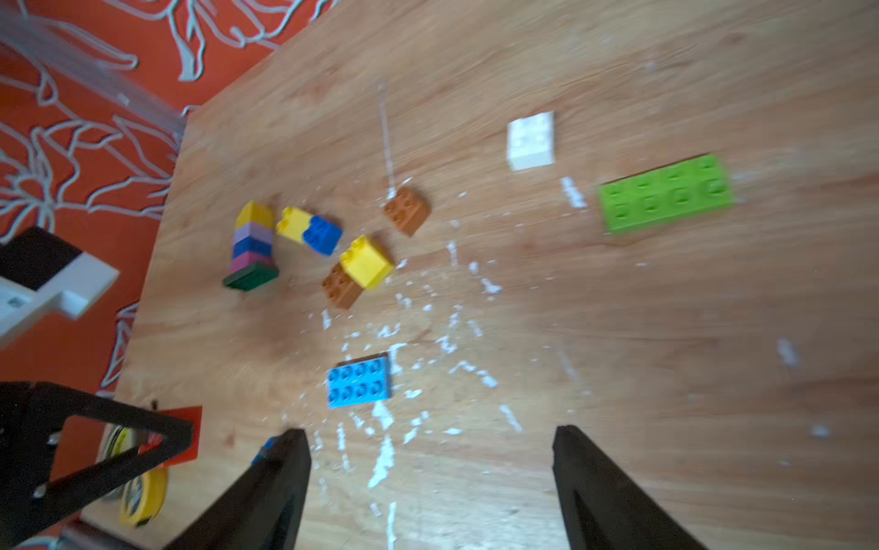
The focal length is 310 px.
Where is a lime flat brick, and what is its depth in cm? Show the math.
Position in the image: (665, 192)
Opposite edges: (659, 168), (671, 220)
Apparent size = sqrt((671 - 659)^2 + (220 - 168)^2) = 53 px
True size ≈ 3.4 cm
Depth = focal length * true size / apparent size = 310 * 3.4 / 53 = 19.9 cm
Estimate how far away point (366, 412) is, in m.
0.27
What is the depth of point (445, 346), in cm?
24.9
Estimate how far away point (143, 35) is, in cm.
57.1
